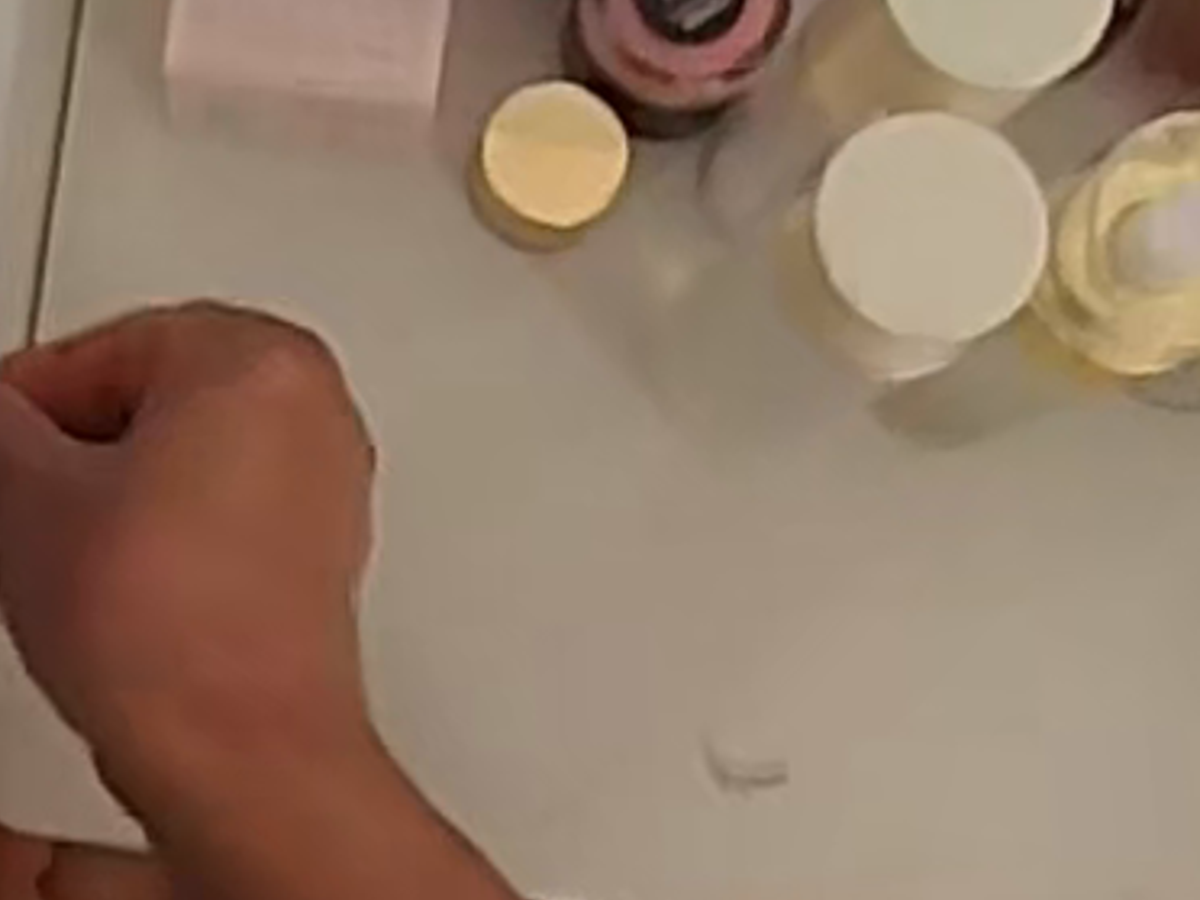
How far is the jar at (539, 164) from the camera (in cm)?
54.3
